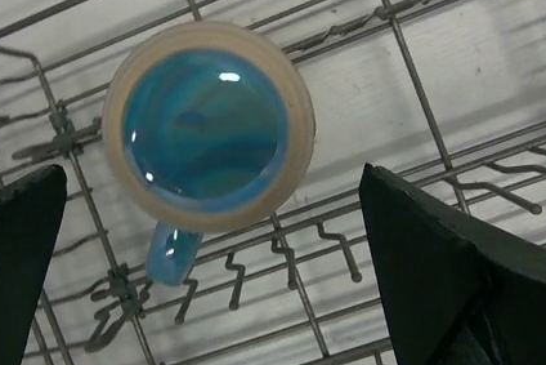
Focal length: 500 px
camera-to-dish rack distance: 34.6 centimeters
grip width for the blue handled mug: 8.0 centimeters
